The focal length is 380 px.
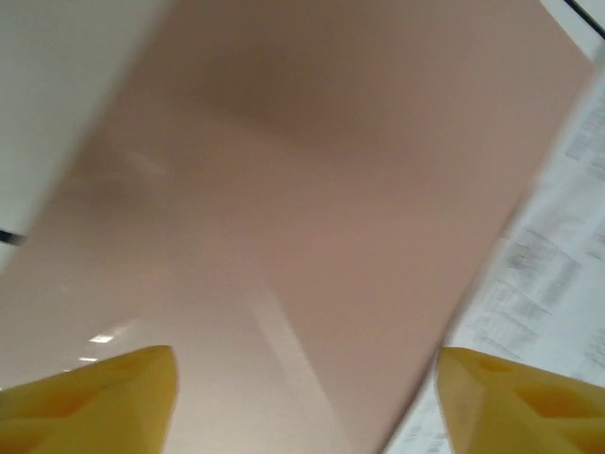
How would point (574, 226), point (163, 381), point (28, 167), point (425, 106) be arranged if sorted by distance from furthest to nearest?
point (574, 226)
point (425, 106)
point (28, 167)
point (163, 381)

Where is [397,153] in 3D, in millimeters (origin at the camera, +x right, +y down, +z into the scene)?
(43, -33, 165)

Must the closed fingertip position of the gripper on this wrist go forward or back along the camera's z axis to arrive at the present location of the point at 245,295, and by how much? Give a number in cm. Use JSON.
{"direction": "forward", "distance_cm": 5.7}

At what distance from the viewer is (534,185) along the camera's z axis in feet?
0.630

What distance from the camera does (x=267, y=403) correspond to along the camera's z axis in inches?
6.30

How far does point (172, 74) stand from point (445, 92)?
0.117 m

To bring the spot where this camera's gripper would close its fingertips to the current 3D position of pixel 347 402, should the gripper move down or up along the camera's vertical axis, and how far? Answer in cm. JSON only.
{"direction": "down", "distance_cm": 4.6}

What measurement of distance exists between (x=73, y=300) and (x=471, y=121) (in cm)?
18.3

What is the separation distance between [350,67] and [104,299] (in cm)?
13.1

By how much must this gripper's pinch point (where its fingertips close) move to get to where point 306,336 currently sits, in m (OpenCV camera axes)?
(0.001, 0.012, 0.068)

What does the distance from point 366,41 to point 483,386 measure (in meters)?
0.136

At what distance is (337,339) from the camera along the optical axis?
0.167 metres

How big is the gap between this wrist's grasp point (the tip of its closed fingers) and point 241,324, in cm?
6.4

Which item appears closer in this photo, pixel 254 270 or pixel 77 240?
pixel 77 240

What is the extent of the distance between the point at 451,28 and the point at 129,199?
15.4 centimetres

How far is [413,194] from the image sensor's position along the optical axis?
0.170 m

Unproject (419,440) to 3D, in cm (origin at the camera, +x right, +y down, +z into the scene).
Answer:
(6.0, 10.8, 18.9)

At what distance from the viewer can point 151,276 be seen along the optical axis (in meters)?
0.139

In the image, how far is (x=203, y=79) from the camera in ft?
0.446

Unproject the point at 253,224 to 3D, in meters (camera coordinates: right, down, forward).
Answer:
(-0.019, -0.002, 0.149)

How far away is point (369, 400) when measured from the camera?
0.176m

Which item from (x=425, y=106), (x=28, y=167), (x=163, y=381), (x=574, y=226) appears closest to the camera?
(x=163, y=381)

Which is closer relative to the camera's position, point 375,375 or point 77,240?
point 77,240

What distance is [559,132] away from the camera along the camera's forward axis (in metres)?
0.193

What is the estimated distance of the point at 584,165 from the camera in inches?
7.93

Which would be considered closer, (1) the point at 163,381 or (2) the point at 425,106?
(1) the point at 163,381

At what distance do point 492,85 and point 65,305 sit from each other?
20.4 centimetres
